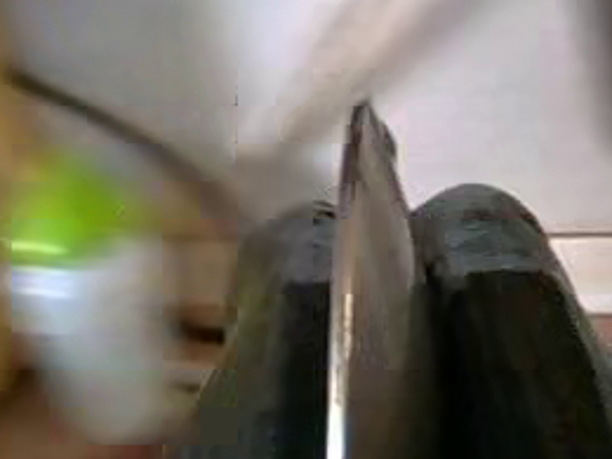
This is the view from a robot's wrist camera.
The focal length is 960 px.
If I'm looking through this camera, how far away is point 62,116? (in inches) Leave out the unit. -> 17.0
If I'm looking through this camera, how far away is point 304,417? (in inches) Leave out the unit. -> 2.5
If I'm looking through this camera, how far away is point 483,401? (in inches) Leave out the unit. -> 2.5
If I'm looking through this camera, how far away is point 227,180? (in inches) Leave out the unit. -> 16.6
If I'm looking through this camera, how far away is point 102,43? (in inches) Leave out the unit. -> 16.4
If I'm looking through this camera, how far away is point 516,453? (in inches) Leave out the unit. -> 2.4
